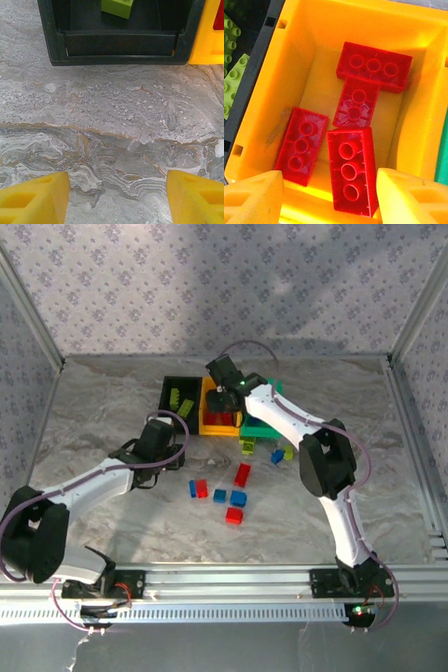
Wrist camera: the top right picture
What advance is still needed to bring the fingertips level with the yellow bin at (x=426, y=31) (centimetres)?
7.4
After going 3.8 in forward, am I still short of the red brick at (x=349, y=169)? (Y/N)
N
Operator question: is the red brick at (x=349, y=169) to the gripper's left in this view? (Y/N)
N
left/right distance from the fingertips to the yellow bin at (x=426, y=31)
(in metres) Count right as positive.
+0.068
